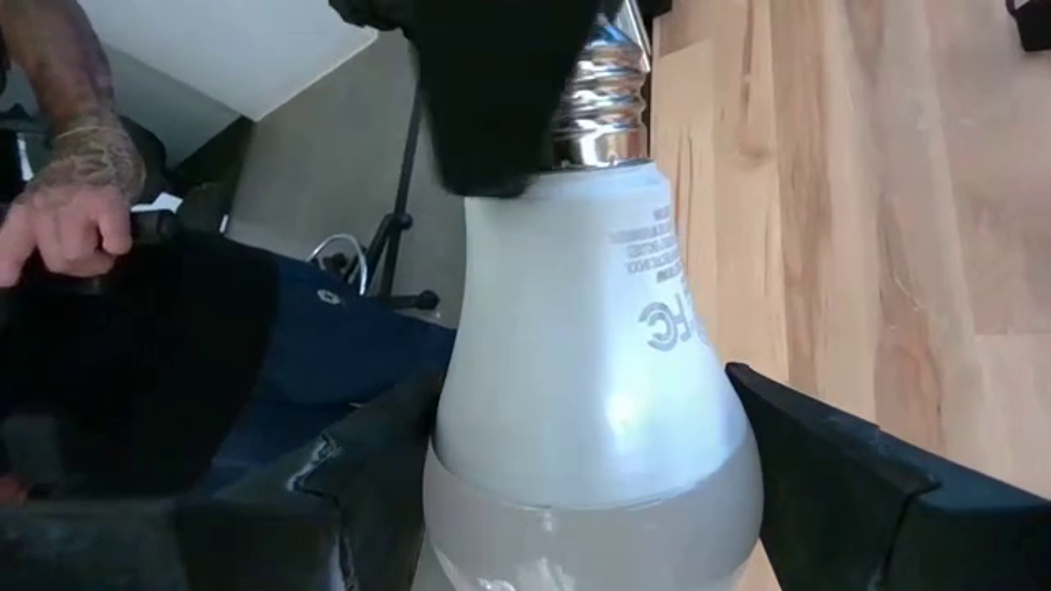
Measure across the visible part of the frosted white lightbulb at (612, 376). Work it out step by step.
Actual span ≈ 4.3 cm
Edge pixels: (447, 376), (725, 376)
Span in the image = 725 - 447 = 278 px
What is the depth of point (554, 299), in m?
0.07
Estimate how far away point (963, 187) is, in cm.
28.9
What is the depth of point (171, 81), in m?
2.76
